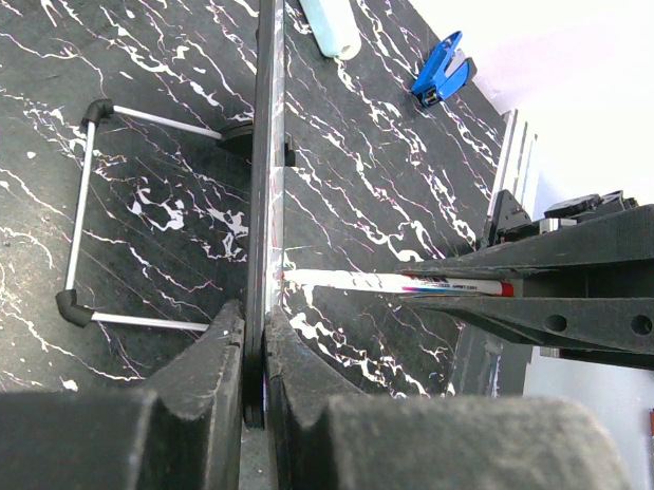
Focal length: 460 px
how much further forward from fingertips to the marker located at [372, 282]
In the pointing direction, the distance still to close between the jaws and the marker located at [372, 282] is 6.9 cm.

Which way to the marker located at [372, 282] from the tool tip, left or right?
Relative to the end effector, the marker located at [372, 282] falls on the right.

